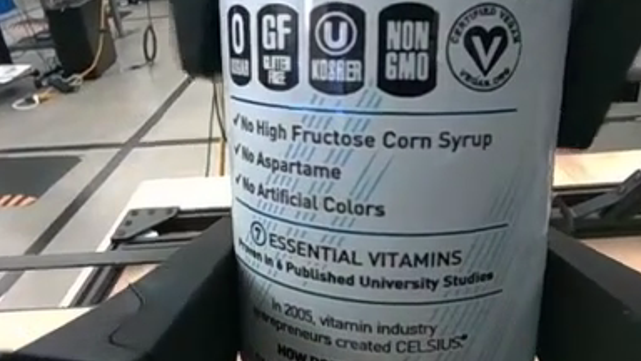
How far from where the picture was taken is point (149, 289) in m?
0.07

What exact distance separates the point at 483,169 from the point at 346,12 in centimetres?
2.7

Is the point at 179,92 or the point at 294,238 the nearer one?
the point at 294,238

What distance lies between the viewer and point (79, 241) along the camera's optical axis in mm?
2175

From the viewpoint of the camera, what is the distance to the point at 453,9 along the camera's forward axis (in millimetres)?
64

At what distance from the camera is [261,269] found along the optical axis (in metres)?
0.08

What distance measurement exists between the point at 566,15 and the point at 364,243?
4.2 cm

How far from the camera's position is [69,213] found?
2.38m

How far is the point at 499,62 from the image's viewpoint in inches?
2.65

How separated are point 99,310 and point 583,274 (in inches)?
2.66

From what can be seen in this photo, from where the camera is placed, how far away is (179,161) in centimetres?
274.0

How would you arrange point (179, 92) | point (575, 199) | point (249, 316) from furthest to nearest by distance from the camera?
point (179, 92), point (575, 199), point (249, 316)

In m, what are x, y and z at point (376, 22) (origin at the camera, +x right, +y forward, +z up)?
(0.007, 0.065, 0.019)

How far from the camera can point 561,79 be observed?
7.6 centimetres

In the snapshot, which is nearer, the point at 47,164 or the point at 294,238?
the point at 294,238

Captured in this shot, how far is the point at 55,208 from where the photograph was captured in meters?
2.43

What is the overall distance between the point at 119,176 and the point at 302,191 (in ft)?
9.01

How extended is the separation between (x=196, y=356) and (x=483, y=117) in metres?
0.05

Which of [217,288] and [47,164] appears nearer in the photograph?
[217,288]

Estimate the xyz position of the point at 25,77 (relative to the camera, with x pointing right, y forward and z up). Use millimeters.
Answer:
(-2112, 3872, 739)

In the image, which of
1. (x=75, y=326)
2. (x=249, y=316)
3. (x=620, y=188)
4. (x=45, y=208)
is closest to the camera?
(x=75, y=326)

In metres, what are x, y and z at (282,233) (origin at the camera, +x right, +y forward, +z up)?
(-0.005, 0.078, -0.007)

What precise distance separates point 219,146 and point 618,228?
247.8cm
